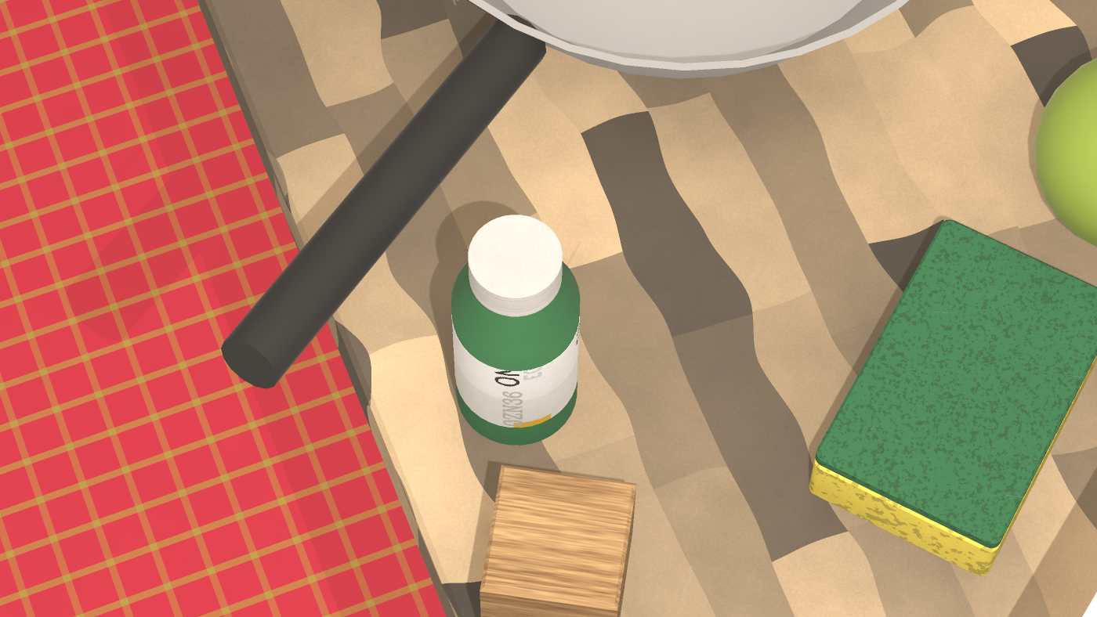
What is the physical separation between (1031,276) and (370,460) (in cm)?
88.1

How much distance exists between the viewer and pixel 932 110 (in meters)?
1.05

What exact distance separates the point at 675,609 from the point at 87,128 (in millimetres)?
1044

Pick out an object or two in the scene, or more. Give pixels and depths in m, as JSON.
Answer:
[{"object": "sponge", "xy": [961, 398], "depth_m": 0.963}]

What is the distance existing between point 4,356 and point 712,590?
0.97 meters

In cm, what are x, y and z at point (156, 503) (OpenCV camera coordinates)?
(-24.6, 12.3, 179.8)

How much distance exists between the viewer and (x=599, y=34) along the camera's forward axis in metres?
1.06

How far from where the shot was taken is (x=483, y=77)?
1.00 m

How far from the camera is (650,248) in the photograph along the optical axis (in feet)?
3.36

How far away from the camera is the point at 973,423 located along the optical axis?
3.145ft

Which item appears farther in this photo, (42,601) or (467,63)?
(42,601)

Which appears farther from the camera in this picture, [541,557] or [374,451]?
[374,451]

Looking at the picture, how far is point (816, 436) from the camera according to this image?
0.99m

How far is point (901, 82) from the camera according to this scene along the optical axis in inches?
41.57

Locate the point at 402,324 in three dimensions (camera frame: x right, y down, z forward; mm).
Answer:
(-52, 6, 1010)

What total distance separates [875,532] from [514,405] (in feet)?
0.43

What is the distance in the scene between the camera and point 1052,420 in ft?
3.15

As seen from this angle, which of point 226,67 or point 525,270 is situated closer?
point 525,270
